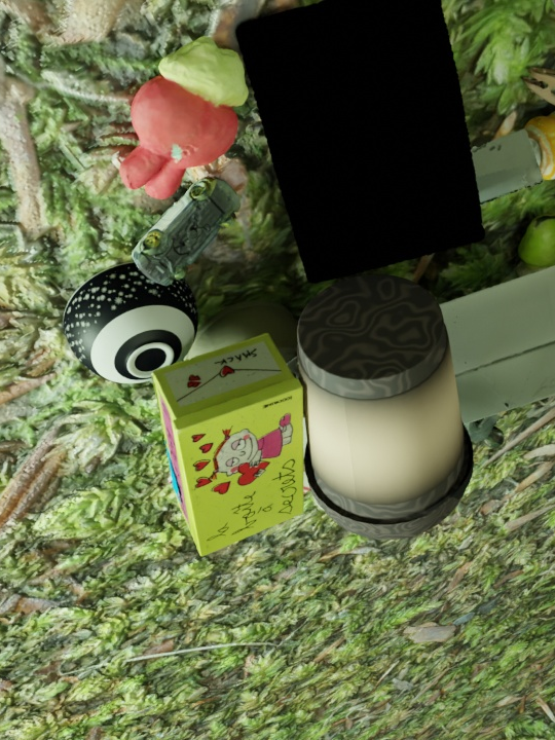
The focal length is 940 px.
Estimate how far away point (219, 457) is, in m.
0.867
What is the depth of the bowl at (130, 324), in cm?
85.2
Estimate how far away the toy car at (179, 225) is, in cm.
81.0
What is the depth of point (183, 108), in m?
0.704
